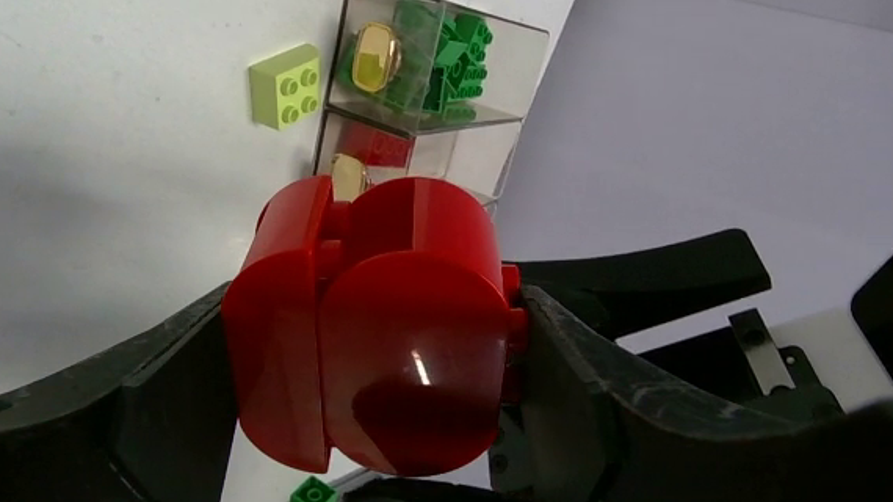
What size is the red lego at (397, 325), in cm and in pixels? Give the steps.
Physical size ~ 6.0 cm
Edges: (224, 323), (525, 328)
Size in pixels = sqrt((525 - 224)**2 + (328 - 323)**2) = 301 px
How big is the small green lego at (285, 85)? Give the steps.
Physical size ~ 3.8 cm
Edges: (282, 54), (289, 124)
Size in pixels = sqrt((289 - 282)**2 + (124 - 54)**2) = 70 px
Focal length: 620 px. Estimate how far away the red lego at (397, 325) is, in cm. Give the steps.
Depth = focal length * physical size / size in pixels = 620 * 6.0 / 301 = 12.4 cm
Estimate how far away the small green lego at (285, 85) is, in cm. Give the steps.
Depth = focal length * physical size / size in pixels = 620 * 3.8 / 70 = 33.7 cm
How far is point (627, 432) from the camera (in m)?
0.072
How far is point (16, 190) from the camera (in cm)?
23.7
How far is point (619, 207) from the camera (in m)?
0.775
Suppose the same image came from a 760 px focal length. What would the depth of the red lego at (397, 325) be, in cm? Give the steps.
Depth = focal length * physical size / size in pixels = 760 * 6.0 / 301 = 15.1 cm
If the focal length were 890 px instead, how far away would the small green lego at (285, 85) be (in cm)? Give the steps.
Depth = focal length * physical size / size in pixels = 890 * 3.8 / 70 = 48.3 cm
